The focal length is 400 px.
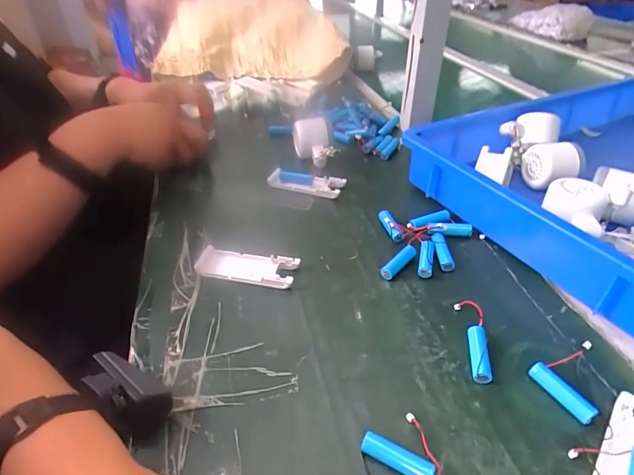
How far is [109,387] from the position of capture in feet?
0.909

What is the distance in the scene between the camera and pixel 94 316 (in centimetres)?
58.5

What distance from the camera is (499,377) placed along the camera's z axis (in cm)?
32.6

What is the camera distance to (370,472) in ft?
0.897

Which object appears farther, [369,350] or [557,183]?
[557,183]

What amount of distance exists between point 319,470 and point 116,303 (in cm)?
43.7

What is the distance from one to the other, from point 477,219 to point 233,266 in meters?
0.314

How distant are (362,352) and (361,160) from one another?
36.4cm

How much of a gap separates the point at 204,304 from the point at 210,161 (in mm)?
283

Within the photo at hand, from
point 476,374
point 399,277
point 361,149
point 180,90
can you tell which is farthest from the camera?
point 180,90

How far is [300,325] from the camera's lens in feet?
1.221

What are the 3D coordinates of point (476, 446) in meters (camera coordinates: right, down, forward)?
(0.113, 0.148, 0.284)

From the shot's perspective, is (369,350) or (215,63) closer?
(369,350)

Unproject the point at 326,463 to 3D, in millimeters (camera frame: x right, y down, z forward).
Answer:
(7, 157, 277)

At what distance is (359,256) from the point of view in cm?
44.5

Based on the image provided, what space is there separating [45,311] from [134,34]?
57.80 inches

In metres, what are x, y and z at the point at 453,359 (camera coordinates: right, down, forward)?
(0.116, 0.104, 0.341)

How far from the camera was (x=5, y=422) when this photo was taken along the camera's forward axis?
24.6 centimetres

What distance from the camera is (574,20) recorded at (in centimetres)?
115.4

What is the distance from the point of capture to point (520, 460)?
277 mm

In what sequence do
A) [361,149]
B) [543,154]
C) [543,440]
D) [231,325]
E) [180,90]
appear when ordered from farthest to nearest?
[180,90] → [361,149] → [543,154] → [231,325] → [543,440]

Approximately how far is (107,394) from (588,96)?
791 millimetres
